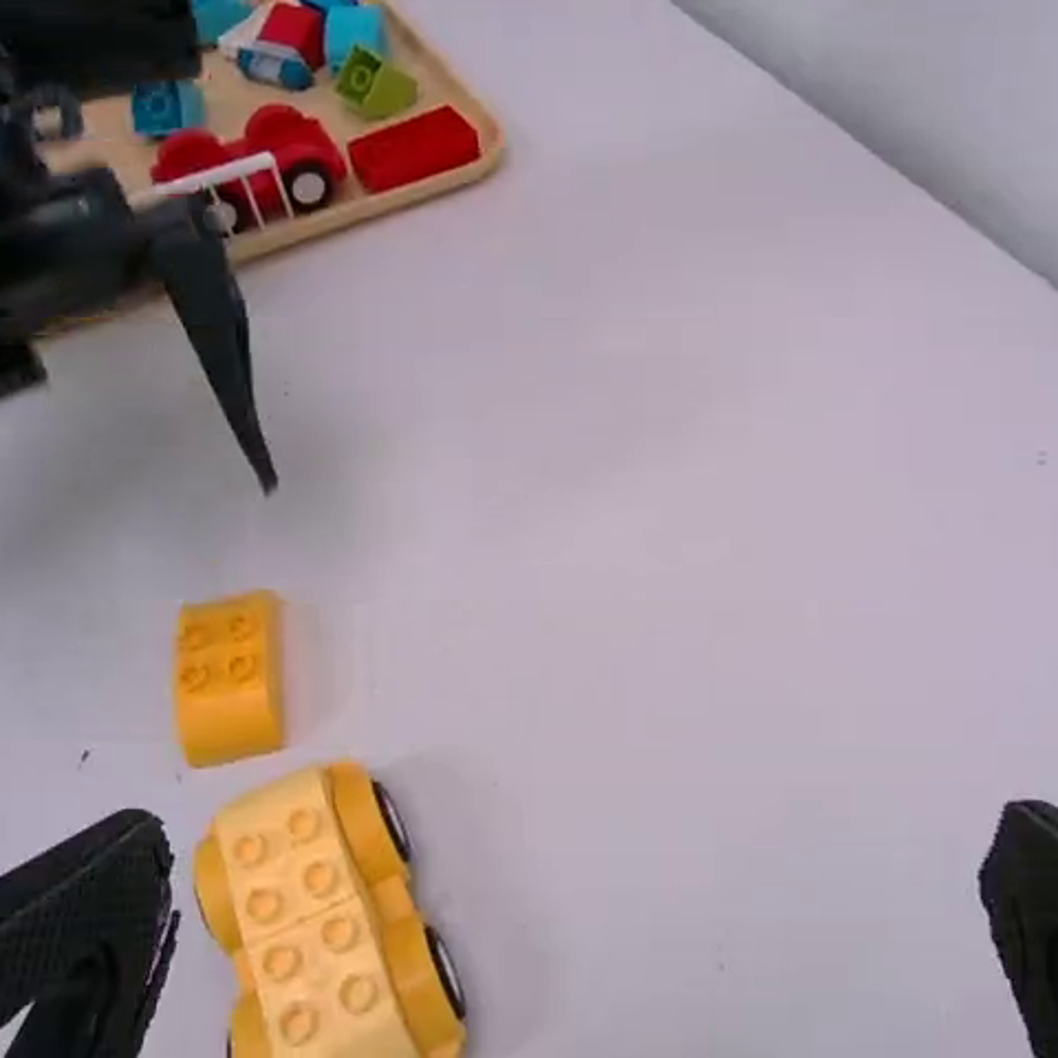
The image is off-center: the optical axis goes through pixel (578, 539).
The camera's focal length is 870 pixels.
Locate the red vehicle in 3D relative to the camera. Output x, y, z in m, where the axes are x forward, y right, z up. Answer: (0.452, -0.147, 0.209)
